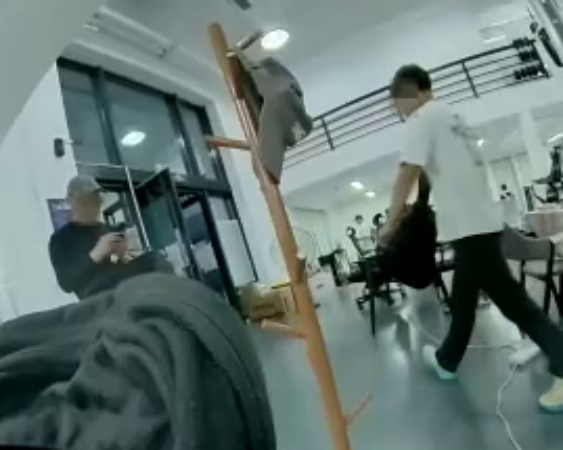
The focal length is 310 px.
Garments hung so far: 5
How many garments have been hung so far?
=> 5 garments
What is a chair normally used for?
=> Sitting on
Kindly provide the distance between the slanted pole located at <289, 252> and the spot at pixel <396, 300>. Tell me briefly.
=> About 3.88 m, straight-line.
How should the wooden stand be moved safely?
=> Hold it steady so it doesn't tip
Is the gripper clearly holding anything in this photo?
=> No, nothing clearly visible
